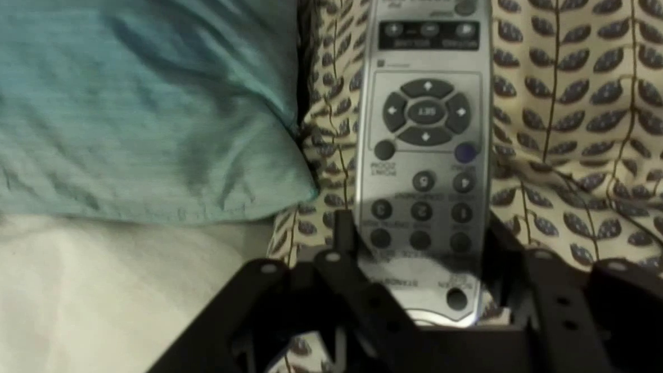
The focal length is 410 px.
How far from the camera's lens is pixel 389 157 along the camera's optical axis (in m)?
0.15

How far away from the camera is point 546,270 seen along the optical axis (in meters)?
0.12

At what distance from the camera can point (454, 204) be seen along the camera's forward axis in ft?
0.48

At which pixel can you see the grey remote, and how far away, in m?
[424, 112], 0.150 m

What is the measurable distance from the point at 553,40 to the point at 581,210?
115 millimetres

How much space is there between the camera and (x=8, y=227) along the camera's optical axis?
0.33 metres

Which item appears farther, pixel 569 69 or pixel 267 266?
pixel 569 69

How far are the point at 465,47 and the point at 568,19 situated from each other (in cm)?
17.2

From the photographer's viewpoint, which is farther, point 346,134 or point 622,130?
point 346,134

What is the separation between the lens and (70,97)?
1.013 feet

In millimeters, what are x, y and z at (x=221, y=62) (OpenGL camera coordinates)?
(-87, 98, -330)

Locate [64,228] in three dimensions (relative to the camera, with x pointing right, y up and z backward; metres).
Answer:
(-0.211, -0.033, -0.329)

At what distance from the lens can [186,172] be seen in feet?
1.04

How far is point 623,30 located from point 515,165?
0.344 feet

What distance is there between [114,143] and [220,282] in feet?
0.43

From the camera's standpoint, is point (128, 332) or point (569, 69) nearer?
point (569, 69)

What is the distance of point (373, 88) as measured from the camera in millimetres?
152

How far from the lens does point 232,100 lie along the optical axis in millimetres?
329
